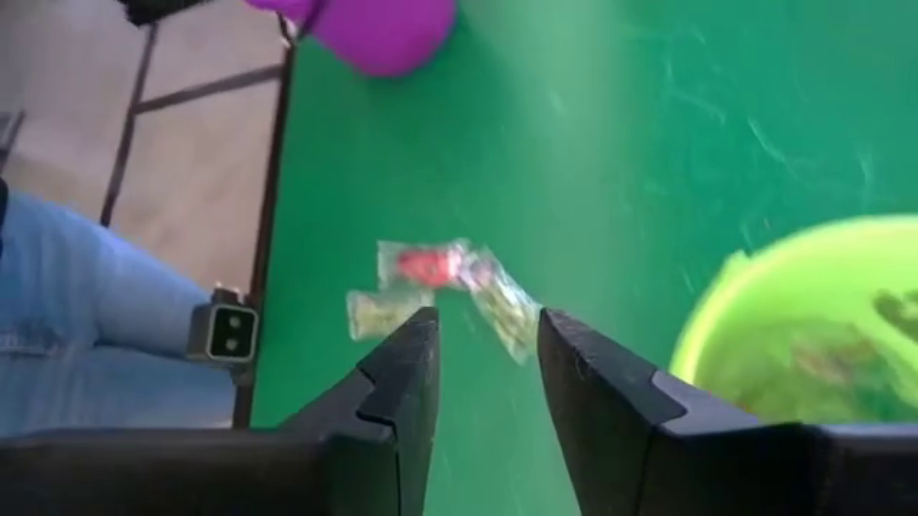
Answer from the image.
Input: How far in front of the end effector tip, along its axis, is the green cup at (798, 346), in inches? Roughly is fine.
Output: The green cup at (798, 346): 5 in.
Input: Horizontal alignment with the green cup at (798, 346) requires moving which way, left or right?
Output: Confirmed: right.
